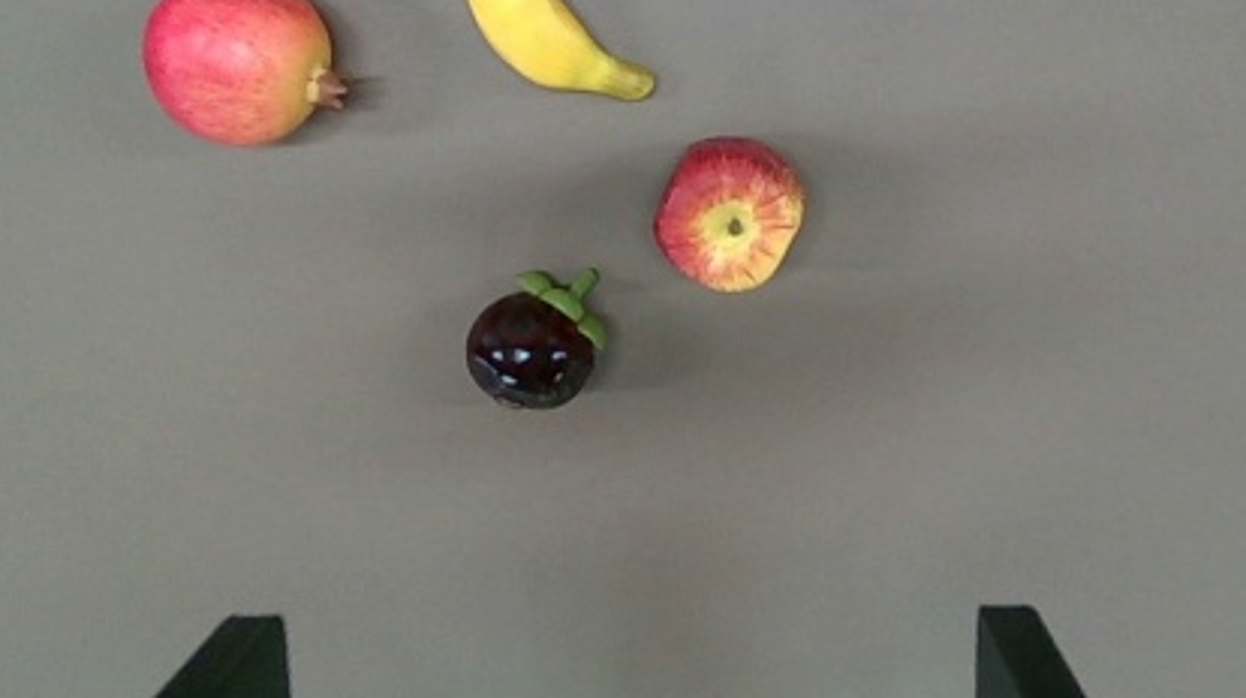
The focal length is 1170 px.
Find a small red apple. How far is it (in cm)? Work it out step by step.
Position in the image: (735, 197)
Edges: (696, 281), (763, 146)
Size in the image = √((763 - 696)² + (281 - 146)²) = 151 px
Real size ≈ 6.8 cm
Depth = focal length · real size / size in the image = 1170 · 6.8 / 151 = 52.7 cm
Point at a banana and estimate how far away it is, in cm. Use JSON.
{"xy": [534, 31], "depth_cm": 52.9}
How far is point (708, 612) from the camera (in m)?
0.65
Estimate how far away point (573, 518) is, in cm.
63.2
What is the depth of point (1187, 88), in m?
0.57
